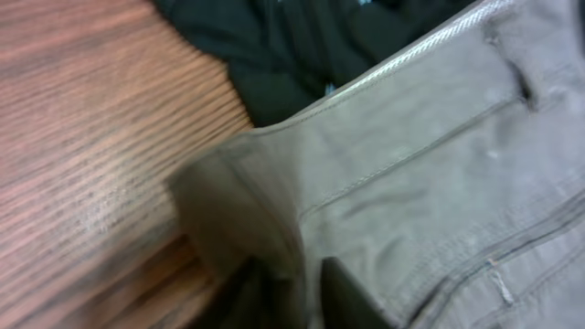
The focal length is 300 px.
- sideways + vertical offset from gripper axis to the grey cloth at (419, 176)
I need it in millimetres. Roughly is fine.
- Right: 59 millimeters and up: 9 millimeters.
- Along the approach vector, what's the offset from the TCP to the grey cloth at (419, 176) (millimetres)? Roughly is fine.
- About 50 millimeters.
